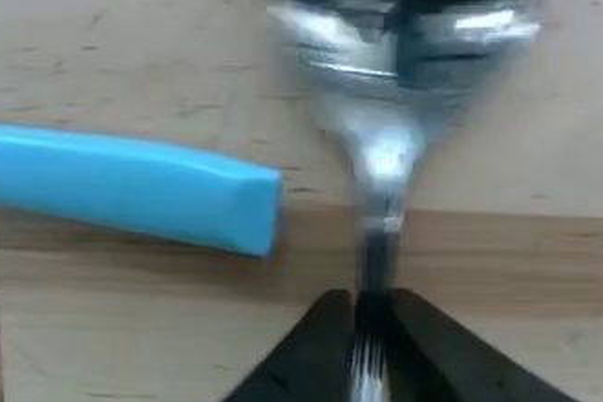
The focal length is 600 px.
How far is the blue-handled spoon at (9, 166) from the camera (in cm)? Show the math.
Real size ≈ 1.4 cm
Endpoints: (2, 206), (17, 127)
Size in pixels = √((17 - 2)² + (206 - 127)²) = 80 px
Depth = focal length · real size / size in pixels = 600 · 1.4 / 80 = 10.5 cm
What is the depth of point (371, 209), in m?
0.11
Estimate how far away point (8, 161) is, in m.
0.10
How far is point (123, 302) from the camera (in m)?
0.11
